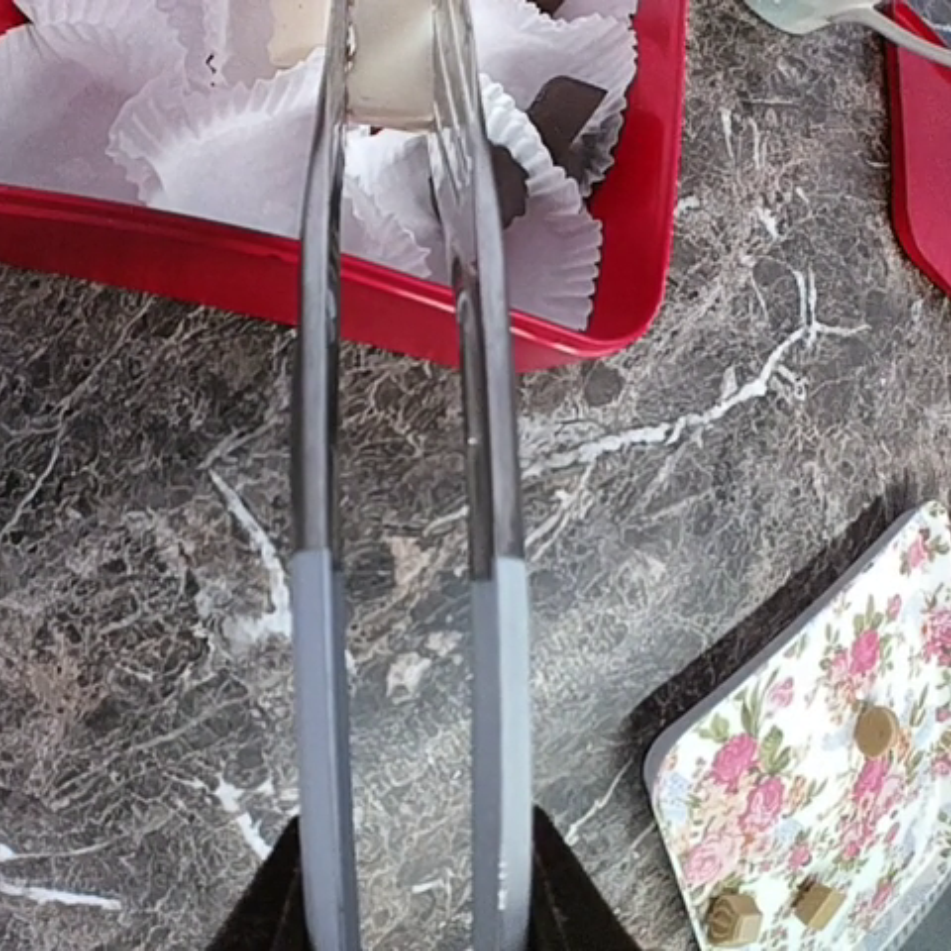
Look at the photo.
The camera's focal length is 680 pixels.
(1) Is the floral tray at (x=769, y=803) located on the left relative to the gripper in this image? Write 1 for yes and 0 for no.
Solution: 0
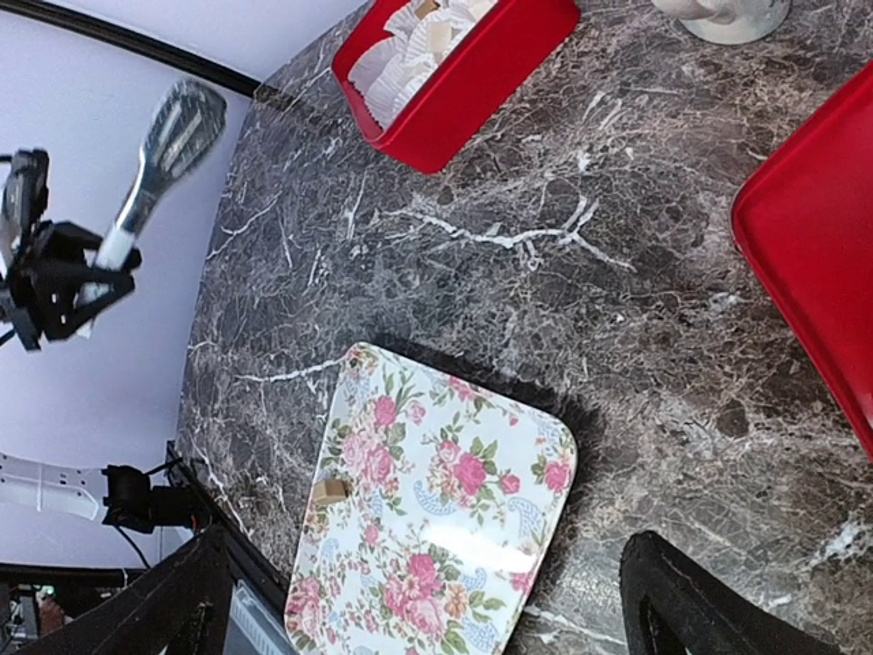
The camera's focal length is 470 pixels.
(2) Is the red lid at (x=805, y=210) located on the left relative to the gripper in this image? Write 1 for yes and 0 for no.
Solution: 0
